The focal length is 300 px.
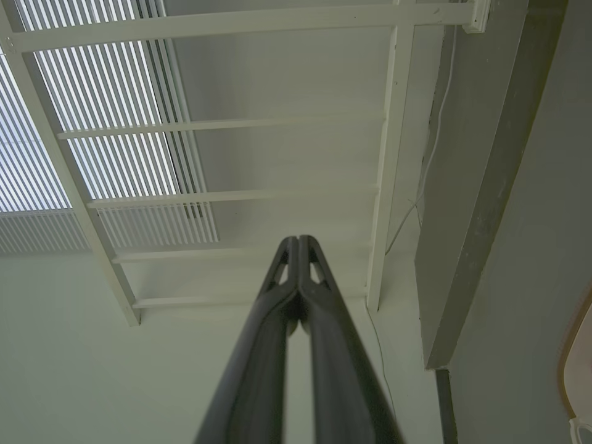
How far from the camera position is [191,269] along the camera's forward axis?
44.56 inches

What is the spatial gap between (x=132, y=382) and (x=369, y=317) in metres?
0.855

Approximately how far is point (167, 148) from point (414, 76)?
72.2 centimetres

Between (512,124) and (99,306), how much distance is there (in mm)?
1383

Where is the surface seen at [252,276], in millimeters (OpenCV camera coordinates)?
(-160, 202, 1120)

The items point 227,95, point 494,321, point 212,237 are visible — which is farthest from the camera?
point 212,237

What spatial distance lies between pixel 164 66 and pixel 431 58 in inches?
27.90

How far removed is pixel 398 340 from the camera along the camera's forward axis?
1.039m

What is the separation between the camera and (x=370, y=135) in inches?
37.53

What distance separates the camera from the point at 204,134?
3.055ft

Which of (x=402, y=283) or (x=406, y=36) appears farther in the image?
(x=402, y=283)

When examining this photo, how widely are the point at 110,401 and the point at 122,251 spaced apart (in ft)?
1.692

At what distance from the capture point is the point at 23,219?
111.5 centimetres

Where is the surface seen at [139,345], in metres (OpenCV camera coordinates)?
(-0.566, 0.445, 1.071)

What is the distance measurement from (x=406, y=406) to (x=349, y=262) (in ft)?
1.655

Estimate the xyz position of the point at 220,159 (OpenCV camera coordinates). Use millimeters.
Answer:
(-246, -205, 984)

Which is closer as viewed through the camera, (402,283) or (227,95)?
(227,95)

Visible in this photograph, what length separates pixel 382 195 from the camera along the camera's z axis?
2.686 feet

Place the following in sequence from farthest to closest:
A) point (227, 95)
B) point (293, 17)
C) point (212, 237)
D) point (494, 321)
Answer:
point (212, 237) → point (227, 95) → point (494, 321) → point (293, 17)

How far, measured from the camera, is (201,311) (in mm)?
1110

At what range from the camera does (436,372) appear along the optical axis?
102.2 centimetres

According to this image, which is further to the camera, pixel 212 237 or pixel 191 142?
pixel 212 237

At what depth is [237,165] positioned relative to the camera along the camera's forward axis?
0.997 m
